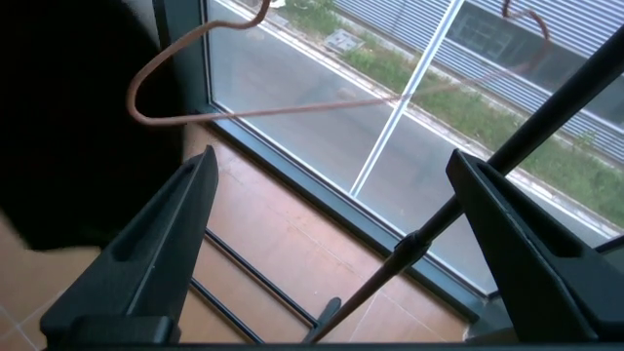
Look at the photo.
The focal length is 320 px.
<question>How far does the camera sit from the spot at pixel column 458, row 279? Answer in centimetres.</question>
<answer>126.0</answer>
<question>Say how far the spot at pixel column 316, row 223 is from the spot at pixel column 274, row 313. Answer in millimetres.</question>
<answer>378</answer>
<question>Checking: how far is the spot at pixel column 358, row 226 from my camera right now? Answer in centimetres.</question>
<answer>128.7</answer>
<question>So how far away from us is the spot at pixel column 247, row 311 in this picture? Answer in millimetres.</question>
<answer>1047</answer>
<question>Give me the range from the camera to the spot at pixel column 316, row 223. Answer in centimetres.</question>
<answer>128.2</answer>
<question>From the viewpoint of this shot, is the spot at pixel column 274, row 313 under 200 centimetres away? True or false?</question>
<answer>true</answer>
